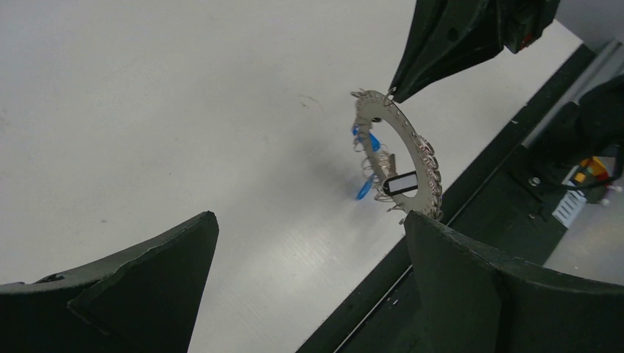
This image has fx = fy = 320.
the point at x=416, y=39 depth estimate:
20.5 centimetres
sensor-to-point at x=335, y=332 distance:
38.8 centimetres
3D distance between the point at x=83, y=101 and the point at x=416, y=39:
45.6 centimetres
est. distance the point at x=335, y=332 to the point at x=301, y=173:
20.9 centimetres
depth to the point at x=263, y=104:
47.1 centimetres
